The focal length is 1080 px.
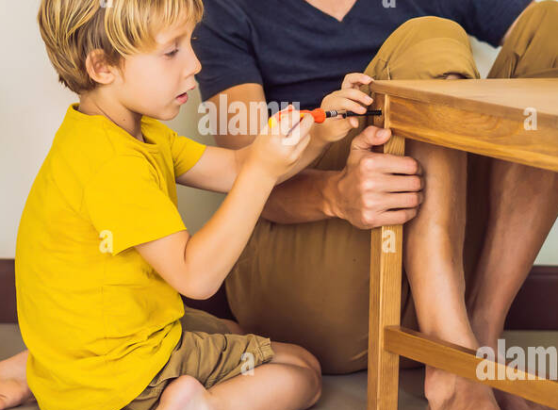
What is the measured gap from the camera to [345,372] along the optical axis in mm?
1878

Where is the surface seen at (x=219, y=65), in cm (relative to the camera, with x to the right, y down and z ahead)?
(-11, -24, 188)

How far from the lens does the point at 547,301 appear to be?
2.18 m

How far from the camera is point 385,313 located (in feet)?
5.08

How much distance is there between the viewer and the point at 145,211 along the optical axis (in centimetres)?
142

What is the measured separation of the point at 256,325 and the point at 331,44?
0.52m

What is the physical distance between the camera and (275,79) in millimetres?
1932

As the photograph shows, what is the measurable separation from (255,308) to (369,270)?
0.23m

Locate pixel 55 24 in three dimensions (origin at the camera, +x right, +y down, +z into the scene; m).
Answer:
(-0.31, -0.25, 1.47)

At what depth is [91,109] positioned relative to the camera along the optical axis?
5.06 feet

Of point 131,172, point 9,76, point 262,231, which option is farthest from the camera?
point 9,76

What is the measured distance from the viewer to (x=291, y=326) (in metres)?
1.77

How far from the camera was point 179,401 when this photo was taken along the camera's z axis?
4.89 ft

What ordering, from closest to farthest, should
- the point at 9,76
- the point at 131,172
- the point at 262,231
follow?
1. the point at 131,172
2. the point at 262,231
3. the point at 9,76

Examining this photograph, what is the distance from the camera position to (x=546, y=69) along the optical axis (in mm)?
1642

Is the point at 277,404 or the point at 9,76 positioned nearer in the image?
the point at 277,404

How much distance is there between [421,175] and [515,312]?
753mm

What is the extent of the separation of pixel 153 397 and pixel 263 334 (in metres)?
0.35

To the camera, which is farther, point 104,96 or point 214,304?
point 214,304

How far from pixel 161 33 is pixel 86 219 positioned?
0.27m

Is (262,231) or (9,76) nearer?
(262,231)

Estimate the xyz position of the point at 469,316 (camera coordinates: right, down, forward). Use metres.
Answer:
(0.29, 0.17, 1.63)

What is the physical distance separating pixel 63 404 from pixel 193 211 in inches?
27.2
